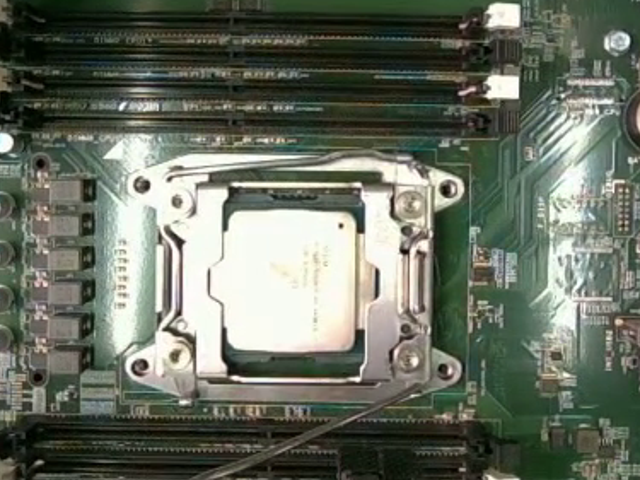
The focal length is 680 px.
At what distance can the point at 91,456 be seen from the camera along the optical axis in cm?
21.0

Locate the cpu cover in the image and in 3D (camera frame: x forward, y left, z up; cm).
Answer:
(415, 265), at (20.3, -2.9, -0.7)

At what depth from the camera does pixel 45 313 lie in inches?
8.30

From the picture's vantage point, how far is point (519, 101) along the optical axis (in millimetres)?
207

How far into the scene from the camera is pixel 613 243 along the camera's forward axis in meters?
0.210

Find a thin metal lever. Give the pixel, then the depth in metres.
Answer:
(261,455), 0.210 metres

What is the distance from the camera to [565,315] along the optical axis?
0.211 meters

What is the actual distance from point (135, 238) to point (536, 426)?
0.137 m

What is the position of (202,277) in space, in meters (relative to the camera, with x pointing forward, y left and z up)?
(0.204, 0.035, -0.011)

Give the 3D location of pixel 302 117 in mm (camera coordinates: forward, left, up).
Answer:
(204, 5, 38)

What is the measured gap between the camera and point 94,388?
213 mm

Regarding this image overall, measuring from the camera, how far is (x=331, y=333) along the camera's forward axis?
204mm

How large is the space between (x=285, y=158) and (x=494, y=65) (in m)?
0.067

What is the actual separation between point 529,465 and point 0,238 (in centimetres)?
17.9

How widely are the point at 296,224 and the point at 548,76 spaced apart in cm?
9.1

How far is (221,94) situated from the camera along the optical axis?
0.204 metres
